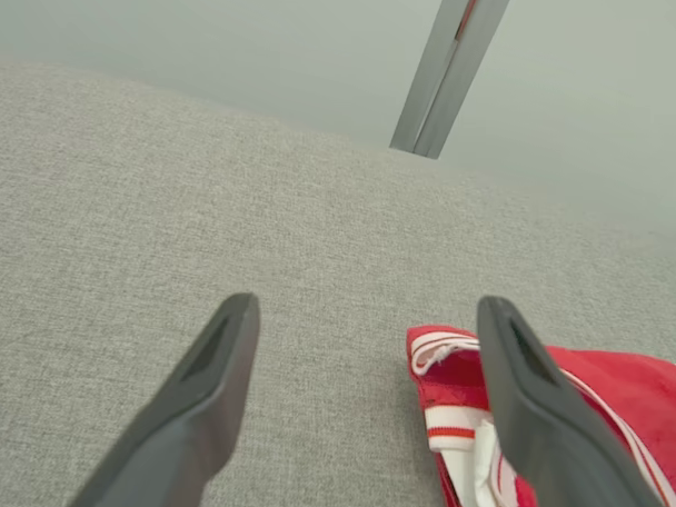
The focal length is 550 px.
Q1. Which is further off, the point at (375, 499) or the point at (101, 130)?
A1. The point at (101, 130)

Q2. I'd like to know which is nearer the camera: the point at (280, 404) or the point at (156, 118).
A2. The point at (280, 404)

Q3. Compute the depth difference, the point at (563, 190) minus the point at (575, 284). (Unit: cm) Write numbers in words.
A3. Forty-eight centimetres

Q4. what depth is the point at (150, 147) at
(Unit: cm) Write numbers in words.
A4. Thirty-four centimetres

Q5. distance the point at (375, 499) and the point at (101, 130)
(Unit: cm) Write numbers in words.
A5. Twenty-seven centimetres

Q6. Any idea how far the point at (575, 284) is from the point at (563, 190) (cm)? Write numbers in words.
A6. Fifty-two centimetres

